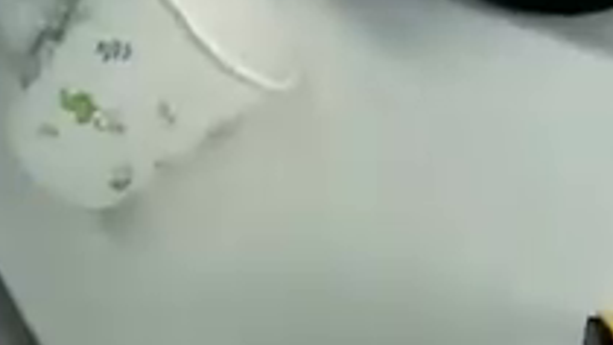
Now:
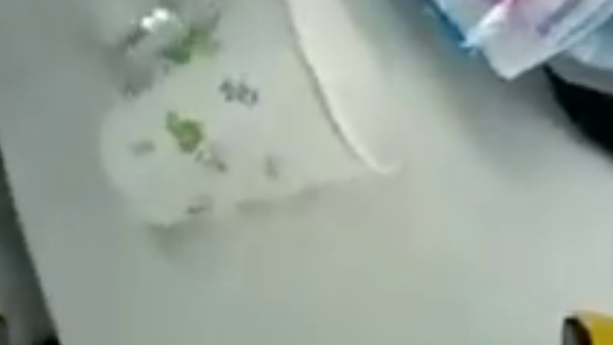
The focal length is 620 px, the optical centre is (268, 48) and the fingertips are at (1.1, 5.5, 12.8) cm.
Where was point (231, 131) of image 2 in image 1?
[118, 91]
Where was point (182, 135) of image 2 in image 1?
[77, 109]
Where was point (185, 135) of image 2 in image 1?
[79, 108]
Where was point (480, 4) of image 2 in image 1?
out of view
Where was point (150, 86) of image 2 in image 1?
[40, 71]
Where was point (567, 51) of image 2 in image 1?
out of view
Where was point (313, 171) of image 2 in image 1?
[210, 107]
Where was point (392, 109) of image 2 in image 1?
[283, 28]
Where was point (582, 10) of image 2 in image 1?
out of view
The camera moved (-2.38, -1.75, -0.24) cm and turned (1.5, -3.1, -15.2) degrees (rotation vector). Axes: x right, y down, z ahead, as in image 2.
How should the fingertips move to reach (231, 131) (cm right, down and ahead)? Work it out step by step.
In image 1: (118, 91)
Lens distortion: small
With the camera's turn undone = (118, 91) rotated by (-1.5, 3.1, 15.2) degrees = (144, 70)
Disparity in x = 144 − 231 = -87 px
Pixels from centre = 144 − 268 = -124 px
Depth = (focal length × move right − pixels from centre × move ahead) / disparity = (620 × (-2.38) − (-124) × (-0.24)) / (-87) = (-1475.6 − 29.76) / (-87) = -1505.36 / (-87) = 17.3 cm
Right of the camera = (x − centre x) × depth / focal length = (231 − 268) × 17.3 / 620 = -1.0 cm
Down from the camera = (y − centre y) × depth / focal length = (131 − 48) × 17.3 / 620 = 2.3 cm
From the fingertips = (right, down, depth) − fingertips = (-1.0, 2.3, 17.3) − (1.1, 5.5, 12.8) = (-2.1, -3.2, 4.5) cm
Between the fingers? no
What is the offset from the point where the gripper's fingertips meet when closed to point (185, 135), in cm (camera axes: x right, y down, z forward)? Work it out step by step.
In image 1: (79, 108)
Lens distortion: small
With the camera's turn undone = (79, 108) rotated by (-1.5, 3.1, 15.2) degrees = (103, 77)
Disparity in x = 103 − 185 = -82 px
Pixels from centre = 103 − 268 = -165 px
Depth = (focal length × move right − pixels from centre × move ahead) / disparity = (620 × (-2.38) − (-165) × (-0.24)) / (-82) = (-1475.6 − 39.6) / (-82) = -1515.2 / (-82) = 18.5 cm
Right of the camera = (x − centre x) × depth / focal length = (185 − 268) × 18.5 / 620 = -2.5 cm
Down from the camera = (y − centre y) × depth / focal length = (135 − 48) × 18.5 / 620 = 2.6 cm
From the fingertips = (right, down, depth) − fingertips = (-2.5, 2.6, 18.5) − (1.1, 5.5, 12.8) = (-3.6, -2.9, 5.7) cm
Between the fingers? no
